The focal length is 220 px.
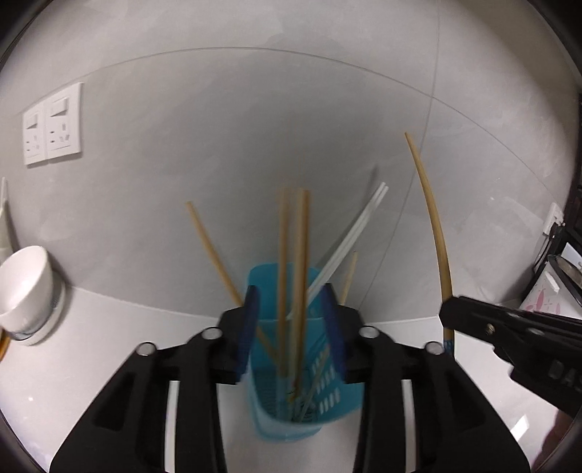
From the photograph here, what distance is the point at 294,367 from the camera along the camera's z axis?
167mm

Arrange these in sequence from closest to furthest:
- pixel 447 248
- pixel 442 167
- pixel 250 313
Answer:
1. pixel 250 313
2. pixel 442 167
3. pixel 447 248

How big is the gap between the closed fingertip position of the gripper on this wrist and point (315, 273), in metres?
0.102

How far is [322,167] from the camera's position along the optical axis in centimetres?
20.2

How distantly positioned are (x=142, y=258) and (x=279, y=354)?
8.13 inches

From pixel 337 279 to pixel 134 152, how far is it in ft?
0.912

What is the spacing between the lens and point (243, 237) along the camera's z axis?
0.773ft

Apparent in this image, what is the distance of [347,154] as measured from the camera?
19.5 centimetres

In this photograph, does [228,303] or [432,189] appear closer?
[432,189]

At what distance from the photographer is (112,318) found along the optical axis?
0.250 m

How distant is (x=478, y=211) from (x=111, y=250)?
0.515 meters

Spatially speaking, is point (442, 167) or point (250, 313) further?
point (442, 167)

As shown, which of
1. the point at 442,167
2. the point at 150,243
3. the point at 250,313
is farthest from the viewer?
the point at 150,243

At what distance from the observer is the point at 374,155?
0.197 m

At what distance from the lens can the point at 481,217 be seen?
24.0 centimetres

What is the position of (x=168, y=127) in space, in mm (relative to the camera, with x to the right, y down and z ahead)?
(-113, -105, 168)

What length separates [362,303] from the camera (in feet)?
1.002

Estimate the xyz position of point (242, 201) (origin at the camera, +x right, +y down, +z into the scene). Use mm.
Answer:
(-46, -37, 215)

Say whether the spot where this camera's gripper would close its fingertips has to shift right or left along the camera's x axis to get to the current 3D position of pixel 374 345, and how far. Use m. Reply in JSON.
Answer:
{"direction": "right", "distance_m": 0.032}

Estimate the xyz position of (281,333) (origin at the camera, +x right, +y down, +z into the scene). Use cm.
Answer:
(-0.6, 7.8, 17.6)

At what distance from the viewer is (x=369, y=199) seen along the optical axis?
22.1 cm

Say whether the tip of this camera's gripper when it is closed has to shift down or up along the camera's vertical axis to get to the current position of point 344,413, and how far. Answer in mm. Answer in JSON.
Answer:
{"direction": "down", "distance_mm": 91}

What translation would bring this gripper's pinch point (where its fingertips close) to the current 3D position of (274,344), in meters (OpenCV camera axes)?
(-0.012, 0.054, 0.045)

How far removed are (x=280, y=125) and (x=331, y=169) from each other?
6.2 centimetres

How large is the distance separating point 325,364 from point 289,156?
0.199 m

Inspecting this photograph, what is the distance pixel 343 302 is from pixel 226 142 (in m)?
0.243

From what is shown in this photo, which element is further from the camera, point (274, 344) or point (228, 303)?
point (228, 303)
